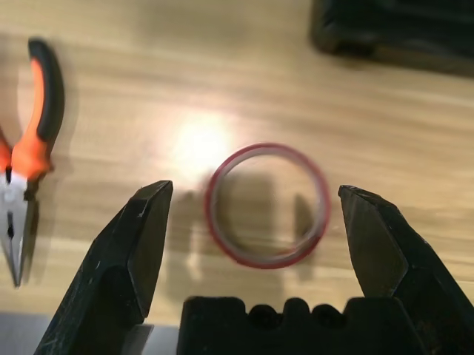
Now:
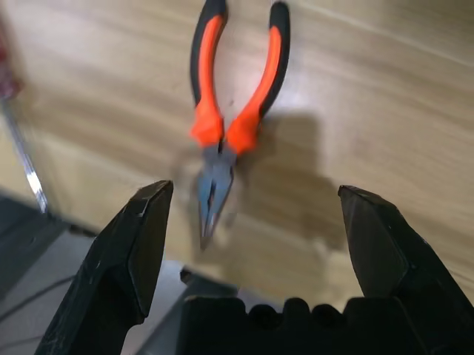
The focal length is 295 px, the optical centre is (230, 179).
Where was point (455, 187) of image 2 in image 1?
[239, 164]
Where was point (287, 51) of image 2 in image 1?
[58, 78]
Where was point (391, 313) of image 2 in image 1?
on the gripper
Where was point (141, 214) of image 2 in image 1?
on the gripper
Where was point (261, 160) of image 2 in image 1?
[61, 182]
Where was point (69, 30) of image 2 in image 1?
out of view
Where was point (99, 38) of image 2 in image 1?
out of view
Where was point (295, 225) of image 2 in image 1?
hidden
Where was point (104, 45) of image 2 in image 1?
out of view
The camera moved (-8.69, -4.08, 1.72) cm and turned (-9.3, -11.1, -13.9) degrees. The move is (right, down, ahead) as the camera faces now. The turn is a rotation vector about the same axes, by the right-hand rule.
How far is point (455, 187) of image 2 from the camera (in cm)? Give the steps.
Match in image 1: (239, 164)
Lens distortion: small
Corrected for the turn = (239, 164) rotated by (9.3, 11.1, 13.9) degrees = (307, 124)
Parallax in x = 307 − 455 = -148 px
Pixels from centre = 307 − 230 = 77 px
Depth = (focal length × move right − pixels from centre × move ahead) / parallax = (295 × (-8.69) − 77 × 1.72) / (-148) = (-2563.55 − 132.44) / (-148) = -2695.99 / (-148) = 18.2 cm
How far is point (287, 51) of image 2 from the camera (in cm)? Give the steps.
Match in image 1: (58, 78)
Lens distortion: small
Corrected for the turn = (58, 78) rotated by (9.3, 11.1, 13.9) degrees = (151, 0)
Parallax in x = 151 − 287 = -136 px
Pixels from centre = 151 − 230 = -79 px
Depth = (focal length × move right − pixels from centre × move ahead) / parallax = (295 × (-8.69) − (-79) × 1.72) / (-136) = (-2563.55 − (-135.88)) / (-136) = -2427.67 / (-136) = 17.9 cm
